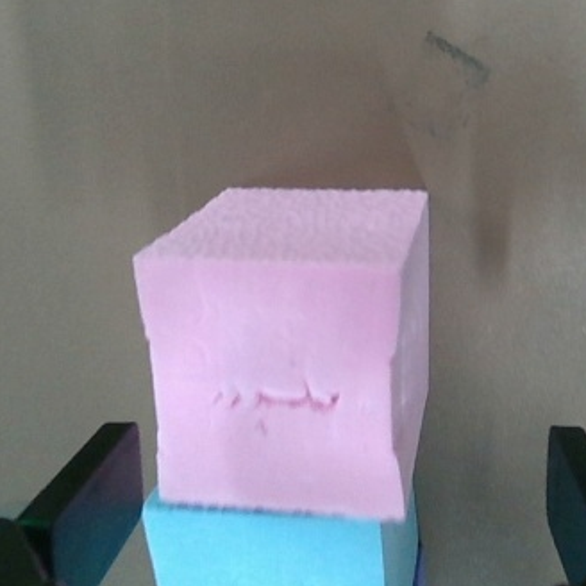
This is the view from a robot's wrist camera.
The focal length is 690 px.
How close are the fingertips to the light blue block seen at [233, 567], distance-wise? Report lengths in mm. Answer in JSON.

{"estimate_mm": 37}

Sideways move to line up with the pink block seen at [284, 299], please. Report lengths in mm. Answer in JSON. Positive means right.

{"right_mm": -11}

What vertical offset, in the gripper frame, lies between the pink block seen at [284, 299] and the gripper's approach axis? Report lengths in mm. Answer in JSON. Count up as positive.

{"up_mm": 44}

